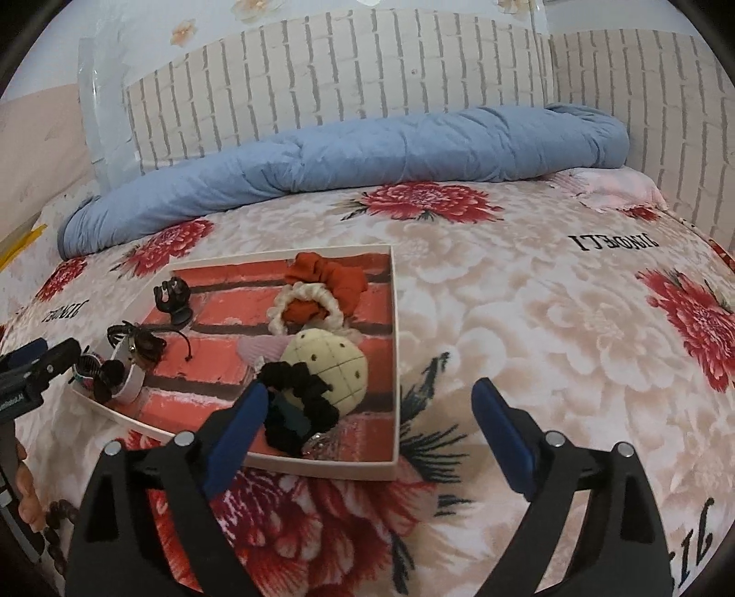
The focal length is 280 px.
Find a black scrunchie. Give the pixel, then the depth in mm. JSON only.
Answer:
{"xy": [299, 404], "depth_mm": 160}

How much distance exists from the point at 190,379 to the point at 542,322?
32.8 centimetres

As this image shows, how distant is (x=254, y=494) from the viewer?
0.14m

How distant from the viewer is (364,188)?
24.43 inches

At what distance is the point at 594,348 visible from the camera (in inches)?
7.59

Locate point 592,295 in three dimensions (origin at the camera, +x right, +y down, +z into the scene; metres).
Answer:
(0.254, -0.006, 0.248)

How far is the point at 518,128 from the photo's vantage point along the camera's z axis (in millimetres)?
549

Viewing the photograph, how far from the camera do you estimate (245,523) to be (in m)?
0.12

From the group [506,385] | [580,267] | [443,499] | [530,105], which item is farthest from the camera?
[530,105]

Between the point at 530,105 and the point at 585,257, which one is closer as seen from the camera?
the point at 585,257

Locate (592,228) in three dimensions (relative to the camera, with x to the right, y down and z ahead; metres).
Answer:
(0.413, -0.134, 0.389)

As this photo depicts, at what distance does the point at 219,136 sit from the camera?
0.85 m

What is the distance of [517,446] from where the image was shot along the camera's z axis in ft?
0.23

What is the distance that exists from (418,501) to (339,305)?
171 millimetres

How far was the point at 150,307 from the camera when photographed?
30.4cm

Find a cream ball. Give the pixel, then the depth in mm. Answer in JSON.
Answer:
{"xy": [331, 363], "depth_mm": 171}

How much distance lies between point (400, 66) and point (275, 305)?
1.02 meters

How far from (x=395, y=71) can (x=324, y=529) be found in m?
1.17

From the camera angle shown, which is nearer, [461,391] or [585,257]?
[461,391]
